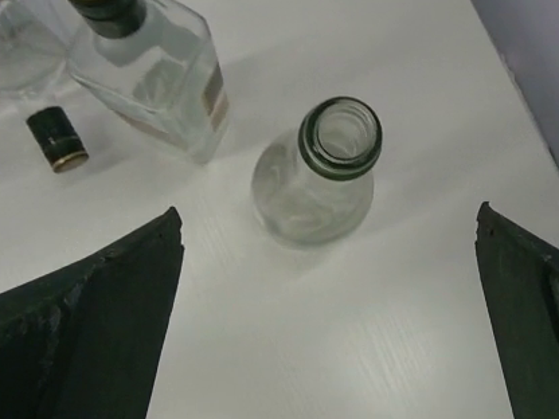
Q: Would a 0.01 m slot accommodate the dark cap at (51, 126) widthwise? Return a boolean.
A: false
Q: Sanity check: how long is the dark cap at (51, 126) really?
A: 0.050 m
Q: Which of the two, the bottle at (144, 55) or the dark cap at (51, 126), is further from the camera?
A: the dark cap
